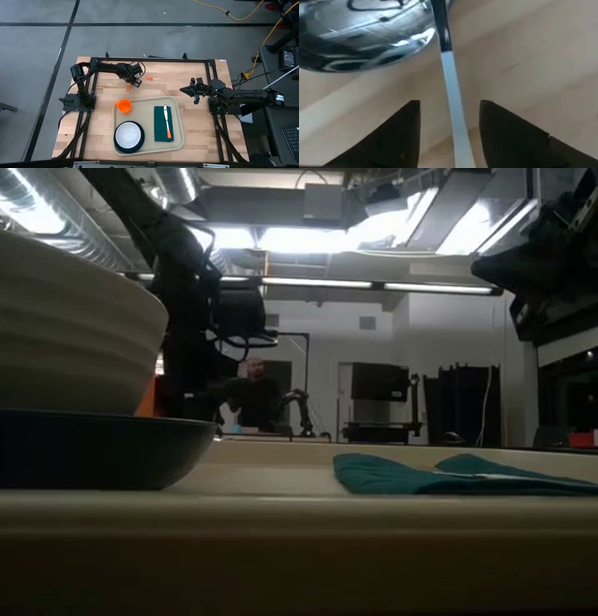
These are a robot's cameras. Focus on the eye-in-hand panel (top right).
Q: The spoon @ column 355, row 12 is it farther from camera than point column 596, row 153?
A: nope
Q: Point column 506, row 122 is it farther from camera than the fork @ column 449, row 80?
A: nope
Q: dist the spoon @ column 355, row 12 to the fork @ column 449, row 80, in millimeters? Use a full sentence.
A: The segment joining the spoon @ column 355, row 12 and the fork @ column 449, row 80 has a length of 46mm.
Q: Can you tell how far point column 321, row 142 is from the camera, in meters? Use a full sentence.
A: Along the camera's viewing axis, point column 321, row 142 is 0.117m out.
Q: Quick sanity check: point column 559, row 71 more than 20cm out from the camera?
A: nope
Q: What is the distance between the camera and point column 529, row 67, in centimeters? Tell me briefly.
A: From the lens, point column 529, row 67 is about 11.5cm away.
